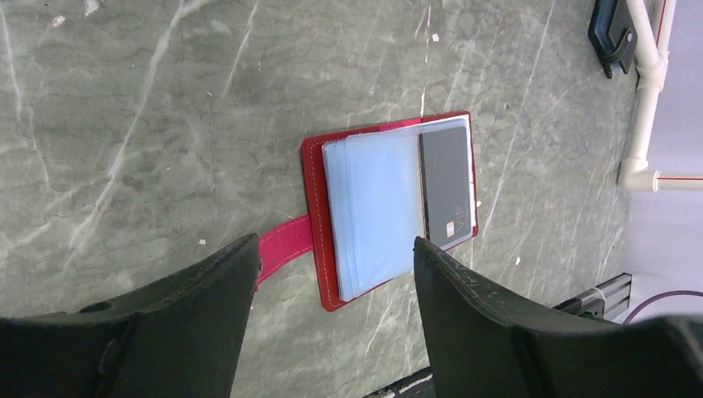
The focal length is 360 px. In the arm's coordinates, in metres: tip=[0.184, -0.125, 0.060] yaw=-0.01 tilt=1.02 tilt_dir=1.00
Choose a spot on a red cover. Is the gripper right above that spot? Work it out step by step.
Red cover: at (313, 166)
Spot straight below the gripper: (274, 227)
Gap right in the image ≈ 0.020 m
Gap up in the image ≈ 0.032 m
Image right, in the arm's axes = (cos(yaw), sin(yaw)) = (cos(-0.01), sin(-0.01)) = (1.000, -0.010)
Image up, in the arm's axes = (-sin(yaw), cos(yaw)) = (0.010, 1.000)
Move = gap right × image right + gap up × image up = 0.020 × (1.000, -0.010) + 0.032 × (0.010, 1.000) = (0.020, 0.032) m
Goal = tip + move = (0.184, -0.125) + (0.020, 0.032) = (0.204, -0.093) m
Distance to move = √(0.020² + 0.032²) = 0.038 m
Lined up (within 0.02 m)? 0.038 ≥ 0.02, so no
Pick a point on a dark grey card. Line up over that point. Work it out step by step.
Dark grey card: at (443, 144)
Spot straight below the gripper: (274, 227)
Gap right in the image ≈ 0.129 m
Gap up in the image ≈ 0.050 m
Image right, in the arm's axes = (cos(yaw), sin(yaw)) = (cos(-0.01), sin(-0.01)) = (1.000, -0.010)
Image up, in the arm's axes = (-sin(yaw), cos(yaw)) = (0.010, 1.000)
Move = gap right × image right + gap up × image up = 0.129 × (1.000, -0.010) + 0.050 × (0.010, 1.000) = (0.130, 0.049) m
Goal = tip + move = (0.184, -0.125) + (0.130, 0.049) = (0.314, -0.076) m
Distance to move = √(0.130² + 0.049²) = 0.139 m
Already lined up (within 0.02 m)? 0.139 ≥ 0.02, so no
